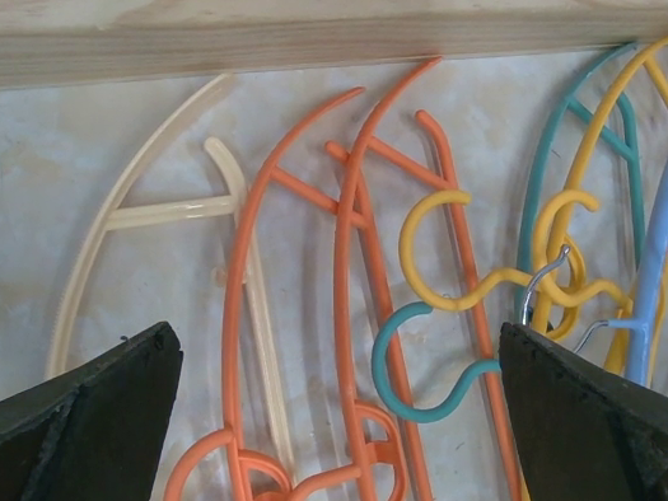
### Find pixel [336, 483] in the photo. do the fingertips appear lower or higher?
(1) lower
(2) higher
(2)

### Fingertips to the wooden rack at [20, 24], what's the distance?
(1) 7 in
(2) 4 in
(1)

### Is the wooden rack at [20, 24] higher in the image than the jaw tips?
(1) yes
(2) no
(1)

